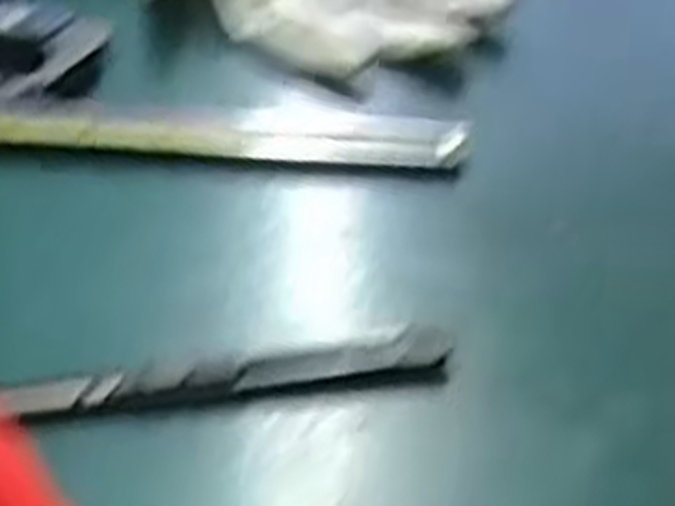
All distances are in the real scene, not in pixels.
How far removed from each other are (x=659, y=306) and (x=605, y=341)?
0.078ft

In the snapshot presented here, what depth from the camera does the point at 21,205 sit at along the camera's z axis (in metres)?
0.466

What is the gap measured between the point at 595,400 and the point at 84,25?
241mm

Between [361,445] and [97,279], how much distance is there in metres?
0.153

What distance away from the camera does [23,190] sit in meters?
0.463

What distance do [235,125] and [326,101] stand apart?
1.64 inches

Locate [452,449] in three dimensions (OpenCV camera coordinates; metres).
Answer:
(0.028, 0.048, 0.356)

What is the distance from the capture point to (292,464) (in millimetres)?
358

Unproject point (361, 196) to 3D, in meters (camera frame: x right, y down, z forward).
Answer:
(0.008, -0.018, 0.445)

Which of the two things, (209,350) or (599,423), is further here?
(209,350)

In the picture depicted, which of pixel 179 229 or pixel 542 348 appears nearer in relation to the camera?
pixel 542 348

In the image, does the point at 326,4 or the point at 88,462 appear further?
the point at 326,4

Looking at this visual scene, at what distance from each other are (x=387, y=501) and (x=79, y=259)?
17.0 centimetres

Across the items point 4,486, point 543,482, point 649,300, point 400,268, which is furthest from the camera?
point 400,268

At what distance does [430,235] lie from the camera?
44.7 centimetres

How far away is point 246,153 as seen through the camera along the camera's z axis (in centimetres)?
45.5

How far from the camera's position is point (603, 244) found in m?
0.433

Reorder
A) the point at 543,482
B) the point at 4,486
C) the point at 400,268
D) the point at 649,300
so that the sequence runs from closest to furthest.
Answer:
the point at 4,486
the point at 543,482
the point at 649,300
the point at 400,268

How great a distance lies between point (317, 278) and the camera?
0.462 m

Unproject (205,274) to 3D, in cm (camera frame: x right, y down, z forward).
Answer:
(-4.3, 0.7, 47.0)

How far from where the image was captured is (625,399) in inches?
14.86

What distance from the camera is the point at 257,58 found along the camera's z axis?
483 millimetres

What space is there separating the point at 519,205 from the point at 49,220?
153 millimetres
